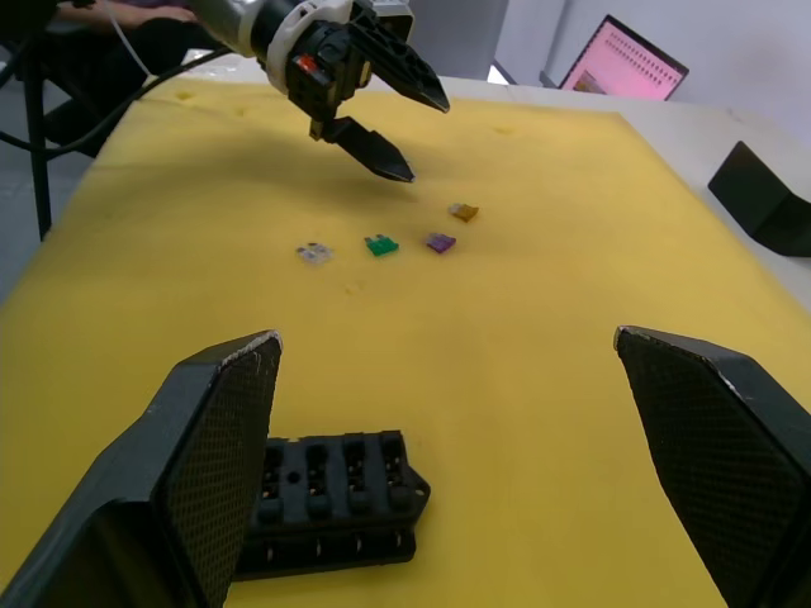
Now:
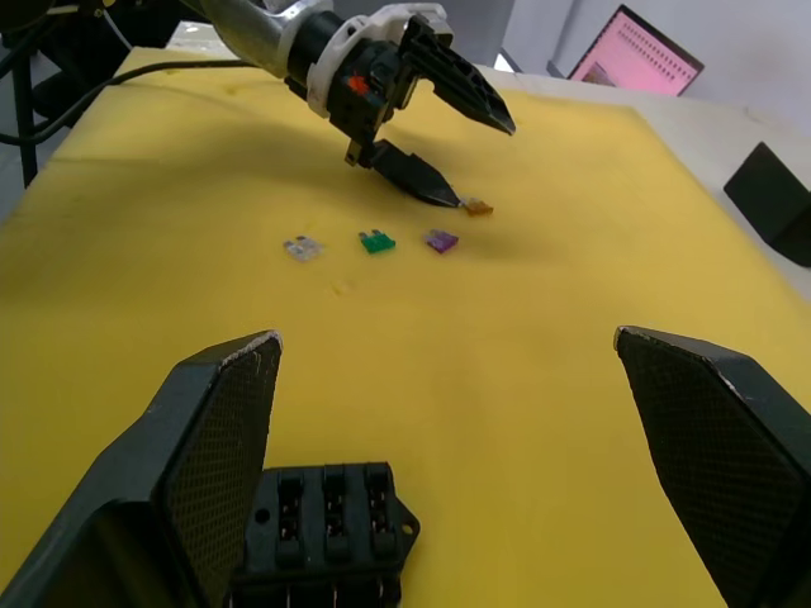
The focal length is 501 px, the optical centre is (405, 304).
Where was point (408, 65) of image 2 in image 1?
moved
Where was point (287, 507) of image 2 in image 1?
[313, 471]
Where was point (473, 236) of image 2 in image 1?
[469, 237]
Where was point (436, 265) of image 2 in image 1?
[437, 265]
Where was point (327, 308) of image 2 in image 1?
[339, 305]
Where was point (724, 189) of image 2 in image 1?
[708, 186]
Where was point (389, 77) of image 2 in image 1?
moved
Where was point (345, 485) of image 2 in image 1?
[364, 451]
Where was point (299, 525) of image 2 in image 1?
[325, 484]
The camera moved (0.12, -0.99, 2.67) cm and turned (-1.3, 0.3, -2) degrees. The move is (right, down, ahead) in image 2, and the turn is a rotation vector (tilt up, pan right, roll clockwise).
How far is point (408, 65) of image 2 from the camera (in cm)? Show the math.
In image 1: it moved, so can't triangulate
Estimated depth ≈ 31.4 cm
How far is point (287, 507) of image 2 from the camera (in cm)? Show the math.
In image 1: (313, 471)
Lens distortion: small
Without the rotation = (313, 471) rotated by (1.3, -0.3, 2) degrees = (305, 455)
Shift in y = 455 - 507 = -52 px
Pixels from centre = 455 - 304 = 151 px
Depth = (focal length · move down - pixels from centre · move ahead) / shift = (501 · (-0.99) - 151 · 2.67) / (-52) = (-495.99 - 403.17) / (-52) = -899.16 / (-52) = 17.3 cm
